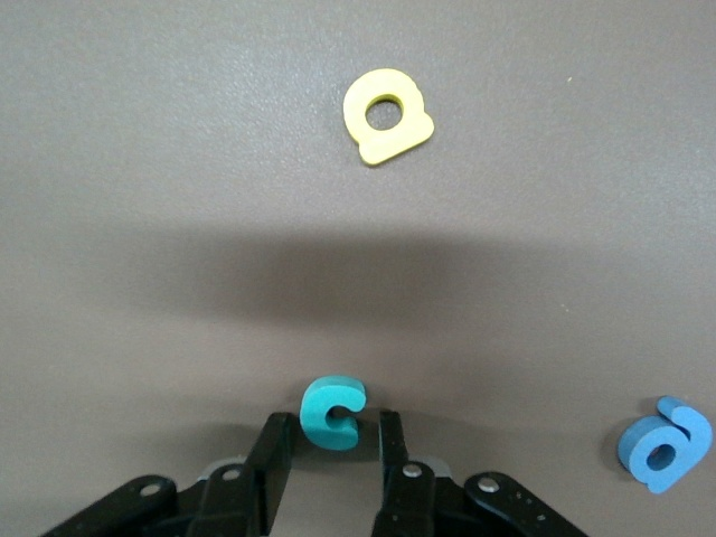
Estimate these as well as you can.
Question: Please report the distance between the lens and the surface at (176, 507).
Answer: about 4.3 in

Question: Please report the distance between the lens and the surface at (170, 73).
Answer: about 5.3 in

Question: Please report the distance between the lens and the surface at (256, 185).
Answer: about 5.6 in

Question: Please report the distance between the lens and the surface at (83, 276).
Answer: about 5.7 in

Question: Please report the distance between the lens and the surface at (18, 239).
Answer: about 5.5 in

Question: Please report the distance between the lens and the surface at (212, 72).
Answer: about 5.3 in

